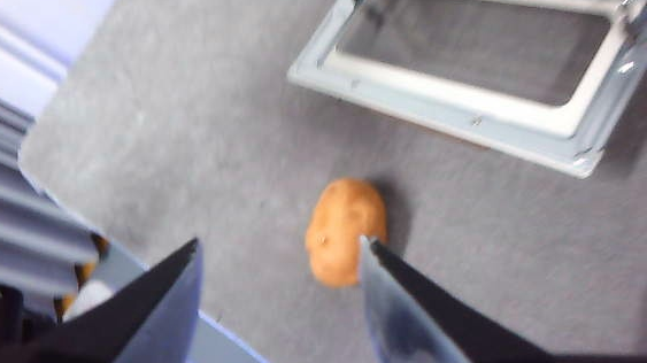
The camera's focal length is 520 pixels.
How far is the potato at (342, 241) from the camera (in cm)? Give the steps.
Physical size: about 9.3 cm
Opposite edges: (323, 284), (369, 183)
Size in the image = sqrt((369 - 323)^2 + (284 - 183)^2) = 111 px
Distance from the camera = focal length * physical size / size in the image = 520 * 9.3 / 111 = 43.6 cm
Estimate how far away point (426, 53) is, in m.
0.50
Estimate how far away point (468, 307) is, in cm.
9.7
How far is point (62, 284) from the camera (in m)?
1.71
